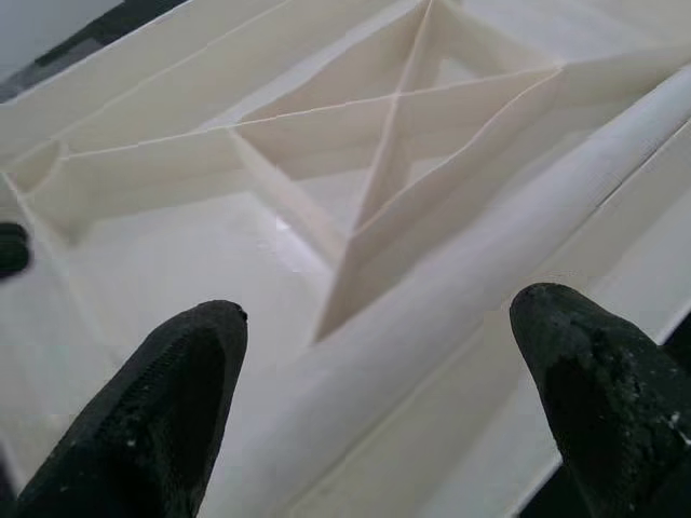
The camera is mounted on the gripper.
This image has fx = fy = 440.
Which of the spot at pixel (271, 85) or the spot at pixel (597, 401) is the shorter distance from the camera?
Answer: spot at pixel (597, 401)
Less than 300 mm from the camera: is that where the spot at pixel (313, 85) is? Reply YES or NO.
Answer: YES
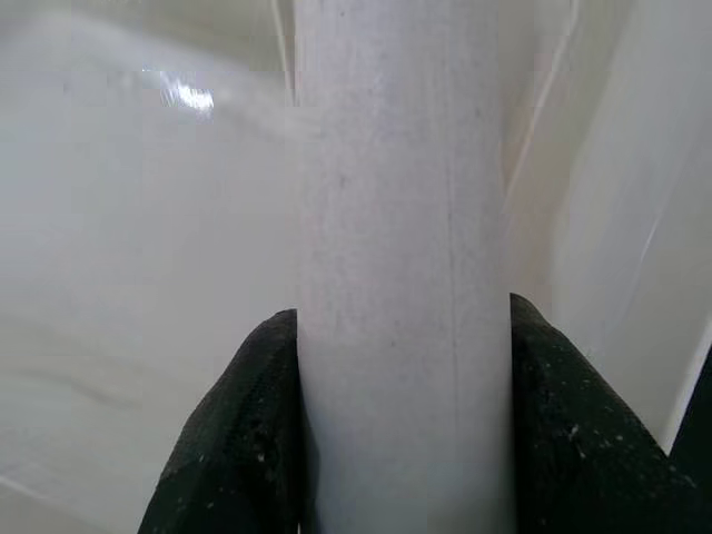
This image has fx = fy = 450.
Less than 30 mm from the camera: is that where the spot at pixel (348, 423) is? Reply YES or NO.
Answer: NO
